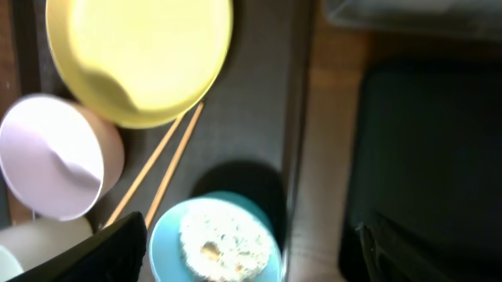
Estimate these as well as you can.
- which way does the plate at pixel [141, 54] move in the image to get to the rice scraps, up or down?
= down
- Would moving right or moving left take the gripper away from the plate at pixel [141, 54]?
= right
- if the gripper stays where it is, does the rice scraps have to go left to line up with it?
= no
